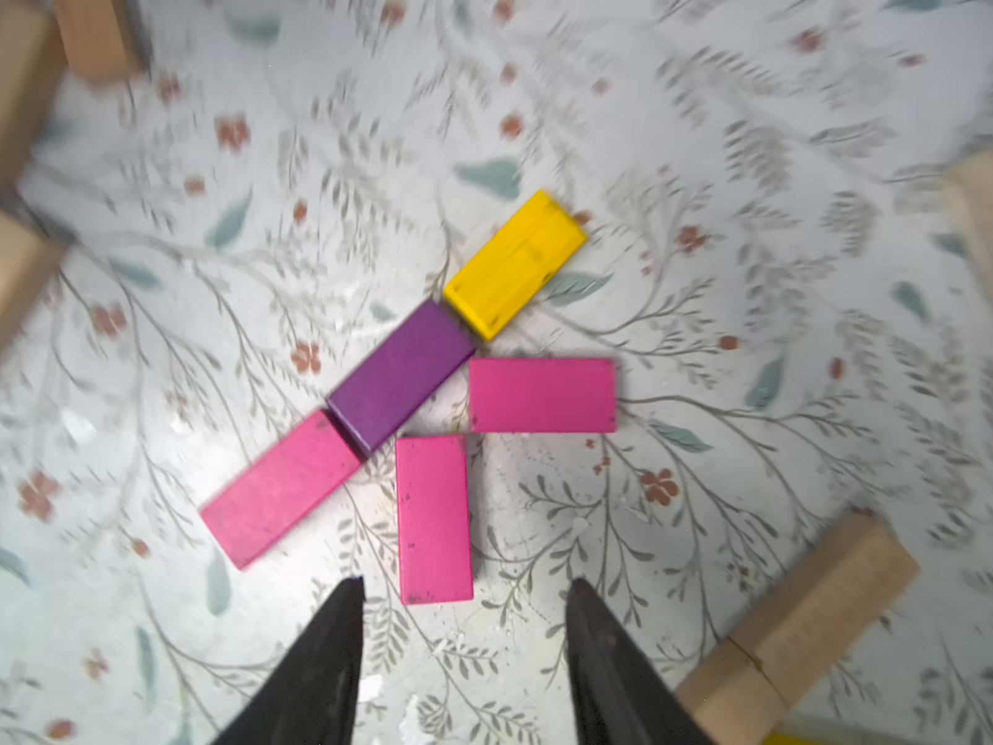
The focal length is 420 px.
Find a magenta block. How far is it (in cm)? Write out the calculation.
Position in the image: (430, 459)
Endpoints: (398, 521), (469, 518)
Span in the image = sqrt((469 - 398)**2 + (521 - 518)**2) = 71 px
True span ~ 2.8 cm
Distance = focal length * true span / span in the image = 420 * 2.8 / 71 = 16.6 cm
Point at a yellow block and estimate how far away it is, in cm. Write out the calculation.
Position in the image: (525, 254)
Endpoints: (463, 318), (565, 212)
Span in the image = sqrt((565 - 463)**2 + (318 - 212)**2) = 147 px
True span ~ 6.2 cm
Distance = focal length * true span / span in the image = 420 * 6.2 / 147 = 17.7 cm
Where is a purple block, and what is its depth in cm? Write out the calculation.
Position in the image: (426, 347)
Endpoints: (346, 430), (454, 322)
Span in the image = sqrt((454 - 346)**2 + (430 - 322)**2) = 153 px
True span ~ 6.0 cm
Distance = focal length * true span / span in the image = 420 * 6.0 / 153 = 16.5 cm
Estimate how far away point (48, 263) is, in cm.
18.1
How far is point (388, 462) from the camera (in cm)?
18.2
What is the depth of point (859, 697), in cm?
17.6
